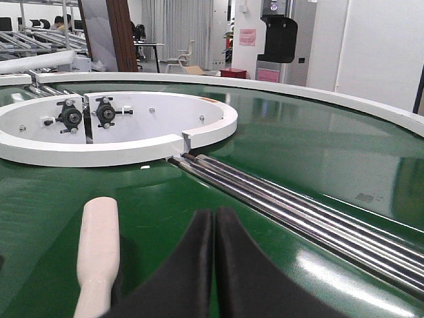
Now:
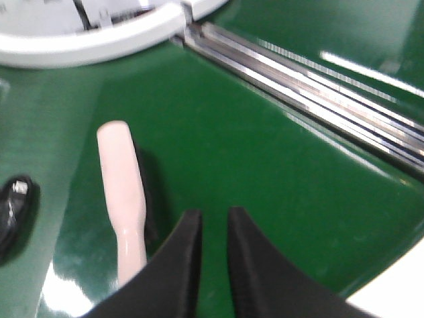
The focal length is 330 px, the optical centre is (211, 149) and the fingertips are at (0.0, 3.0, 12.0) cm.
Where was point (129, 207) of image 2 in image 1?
[101, 260]
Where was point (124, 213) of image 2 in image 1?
[95, 265]
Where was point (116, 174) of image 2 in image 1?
[95, 235]
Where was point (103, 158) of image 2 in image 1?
[85, 222]
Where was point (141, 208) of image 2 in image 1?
[114, 265]
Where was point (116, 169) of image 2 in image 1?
[96, 231]
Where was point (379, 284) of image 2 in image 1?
out of view
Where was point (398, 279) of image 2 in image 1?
out of view
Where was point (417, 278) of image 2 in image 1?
out of view
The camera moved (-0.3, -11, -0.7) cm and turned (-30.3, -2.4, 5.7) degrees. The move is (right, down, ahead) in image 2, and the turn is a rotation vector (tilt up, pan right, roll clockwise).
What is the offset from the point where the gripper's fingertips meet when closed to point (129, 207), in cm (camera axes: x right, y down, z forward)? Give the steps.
Same point in image 1: (101, 260)
Lens distortion: small
Corrected for the turn = (101, 260) rotated by (30.3, 2.4, -5.7) degrees = (123, 90)
Parallax in y = 90 - 207 = -117 px
Pixels from centre = 90 - 149 = -59 px
Depth = (focal length · move down - pixels from centre · move ahead) / parallax = (330 · (-11) - (-59) · (-0.7)) / (-117) = (-3630 - 41.3) / (-117) = -3671.3 / (-117) = 31.4 cm
Right of the camera = (x - centre x) · depth / focal length = (129 - 211) · 31.4 / 330 = -7.8 cm
Down from the camera = (y - centre y) · depth / focal length = (207 - 149) · 31.4 / 330 = 5.5 cm
From the fingertips = (right, down, depth) - fingertips = (-7.8, 5.5, 31.4) - (0.0, 3.0, 12.0) = (-7.8, 2.5, 19.4) cm
Would closing now pinch that exact spot? no
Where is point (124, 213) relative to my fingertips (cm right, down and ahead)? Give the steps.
Same point in image 1: (95, 265)
Lens distortion: small
Corrected for the turn = (95, 265) rotated by (30.3, 2.4, -5.7) degrees = (118, 95)
Parallax in y = 95 - 213 = -118 px
Pixels from centre = 95 - 149 = -54 px
Depth = (focal length · move down - pixels from centre · move ahead) / parallax = (330 · (-11) - (-54) · (-0.7)) / (-118) = (-3630 - 37.8) / (-118) = -3667.8 / (-118) = 31.1 cm
Right of the camera = (x - centre x) · depth / focal length = (124 - 211) · 31.1 / 330 = -8.2 cm
Down from the camera = (y - centre y) · depth / focal length = (213 - 149) · 31.1 / 330 = 6.0 cm
From the fingertips = (right, down, depth) - fingertips = (-8.2, 6.0, 31.1) - (0.0, 3.0, 12.0) = (-8.2, 3.0, 19.1) cm
Would closing now pinch that exact spot? no
